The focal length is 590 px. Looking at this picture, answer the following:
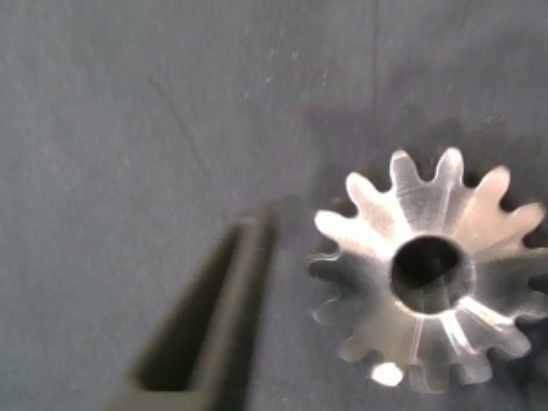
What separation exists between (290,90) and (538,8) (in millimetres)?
61

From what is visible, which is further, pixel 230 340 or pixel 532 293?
pixel 532 293

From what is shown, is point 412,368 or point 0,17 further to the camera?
point 0,17

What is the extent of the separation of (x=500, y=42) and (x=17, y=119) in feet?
0.41

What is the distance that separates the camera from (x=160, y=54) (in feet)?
0.50

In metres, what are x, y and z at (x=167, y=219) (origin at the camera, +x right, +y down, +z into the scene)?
(-0.027, 0.004, 0.158)

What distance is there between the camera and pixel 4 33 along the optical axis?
0.16m

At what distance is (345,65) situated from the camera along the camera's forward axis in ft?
0.47

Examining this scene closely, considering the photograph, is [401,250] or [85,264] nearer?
[401,250]

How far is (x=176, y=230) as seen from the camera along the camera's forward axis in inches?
6.20

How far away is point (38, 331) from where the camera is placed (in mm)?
171

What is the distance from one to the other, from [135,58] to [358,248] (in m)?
0.07

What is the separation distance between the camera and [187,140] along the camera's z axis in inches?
6.05

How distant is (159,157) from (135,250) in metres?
0.03

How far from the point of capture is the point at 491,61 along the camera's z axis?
0.437ft

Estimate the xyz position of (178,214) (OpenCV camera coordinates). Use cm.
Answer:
(-2.4, 0.3, 15.7)

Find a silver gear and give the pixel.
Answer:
[435, 270]

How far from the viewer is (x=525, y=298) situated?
0.12 m
